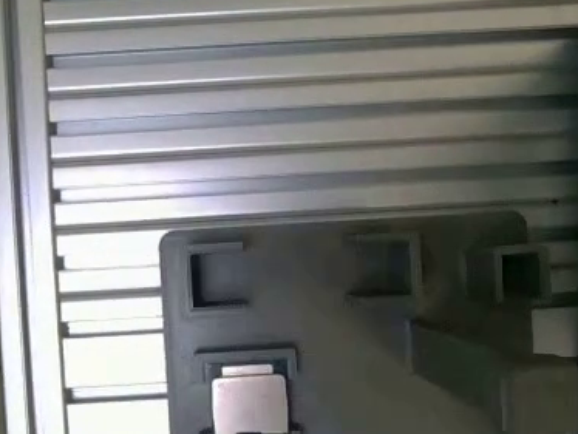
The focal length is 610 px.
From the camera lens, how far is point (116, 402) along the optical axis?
1.127 ft

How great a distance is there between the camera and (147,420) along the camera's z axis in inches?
13.57

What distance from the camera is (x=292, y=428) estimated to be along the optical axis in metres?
0.346

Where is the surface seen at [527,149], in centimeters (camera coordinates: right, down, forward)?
(14.0, -3.9, 38.2)

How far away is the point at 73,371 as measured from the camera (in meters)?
0.342

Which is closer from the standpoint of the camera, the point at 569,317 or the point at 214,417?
the point at 214,417

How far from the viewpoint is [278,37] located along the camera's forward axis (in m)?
0.367

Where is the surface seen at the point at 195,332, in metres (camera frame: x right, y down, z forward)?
(-0.054, 0.067, 0.344)

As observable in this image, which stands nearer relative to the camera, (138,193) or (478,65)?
(138,193)

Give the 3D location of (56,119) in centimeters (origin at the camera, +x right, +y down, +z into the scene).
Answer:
(-13.7, -5.8, 35.0)

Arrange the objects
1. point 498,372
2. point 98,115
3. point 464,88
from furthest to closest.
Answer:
1. point 464,88
2. point 98,115
3. point 498,372

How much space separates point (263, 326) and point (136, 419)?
9.3 centimetres

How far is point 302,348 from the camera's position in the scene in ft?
1.155

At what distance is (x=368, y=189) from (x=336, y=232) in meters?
0.033

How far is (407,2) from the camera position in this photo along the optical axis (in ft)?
1.237

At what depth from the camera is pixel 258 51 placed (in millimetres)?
366

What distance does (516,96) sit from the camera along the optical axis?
15.05 inches

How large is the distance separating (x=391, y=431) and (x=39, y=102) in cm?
28.3

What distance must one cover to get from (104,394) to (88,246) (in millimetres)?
89

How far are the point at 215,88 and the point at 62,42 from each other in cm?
9.4

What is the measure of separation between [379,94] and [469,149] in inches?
2.44

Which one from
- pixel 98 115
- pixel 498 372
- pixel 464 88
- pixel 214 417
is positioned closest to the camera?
pixel 498 372

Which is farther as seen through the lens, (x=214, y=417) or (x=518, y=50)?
(x=518, y=50)
